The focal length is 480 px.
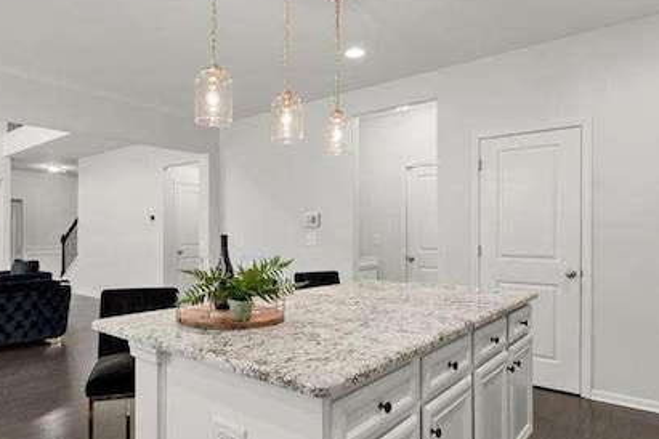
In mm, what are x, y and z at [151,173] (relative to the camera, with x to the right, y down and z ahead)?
(-2930, -747, 7533)

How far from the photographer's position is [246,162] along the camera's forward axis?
19.7ft

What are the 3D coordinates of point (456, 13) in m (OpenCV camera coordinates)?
(0.83, -1.39, 3.48)

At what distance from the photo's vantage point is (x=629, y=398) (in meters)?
3.73

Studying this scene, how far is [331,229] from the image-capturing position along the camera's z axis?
5322 millimetres

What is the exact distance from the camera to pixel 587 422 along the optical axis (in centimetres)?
339

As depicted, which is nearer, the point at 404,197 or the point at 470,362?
the point at 470,362

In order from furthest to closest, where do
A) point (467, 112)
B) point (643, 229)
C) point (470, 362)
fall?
1. point (467, 112)
2. point (643, 229)
3. point (470, 362)

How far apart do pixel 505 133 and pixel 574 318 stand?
1539 mm

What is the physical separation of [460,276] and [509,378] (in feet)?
6.62

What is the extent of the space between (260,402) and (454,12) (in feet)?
10.0

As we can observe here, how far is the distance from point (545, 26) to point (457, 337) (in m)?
2.86

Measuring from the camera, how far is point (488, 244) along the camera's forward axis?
4.29 m

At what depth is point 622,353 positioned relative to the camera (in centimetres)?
376

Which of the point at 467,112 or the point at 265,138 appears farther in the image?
the point at 265,138

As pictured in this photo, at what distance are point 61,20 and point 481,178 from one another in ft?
11.5

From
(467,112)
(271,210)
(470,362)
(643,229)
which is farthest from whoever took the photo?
(271,210)

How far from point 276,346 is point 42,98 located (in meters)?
4.18

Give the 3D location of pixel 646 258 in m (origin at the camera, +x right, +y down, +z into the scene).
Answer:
(2.16, 0.28, 3.69)

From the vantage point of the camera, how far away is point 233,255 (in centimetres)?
609

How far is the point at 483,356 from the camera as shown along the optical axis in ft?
7.12

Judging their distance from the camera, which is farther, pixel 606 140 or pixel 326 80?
pixel 326 80

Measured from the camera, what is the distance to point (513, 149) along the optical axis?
421cm
